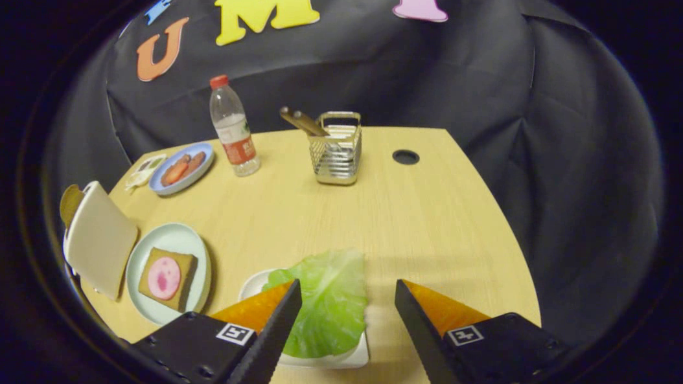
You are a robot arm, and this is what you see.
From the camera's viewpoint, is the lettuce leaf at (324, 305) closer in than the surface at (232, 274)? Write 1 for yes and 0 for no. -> 1
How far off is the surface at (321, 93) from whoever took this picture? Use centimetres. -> 57.6
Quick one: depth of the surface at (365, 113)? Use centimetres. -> 62.6
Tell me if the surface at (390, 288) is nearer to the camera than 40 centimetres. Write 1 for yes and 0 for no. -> 1
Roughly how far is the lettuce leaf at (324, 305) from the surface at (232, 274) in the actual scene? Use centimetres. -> 13.5
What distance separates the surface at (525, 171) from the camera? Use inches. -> 18.5
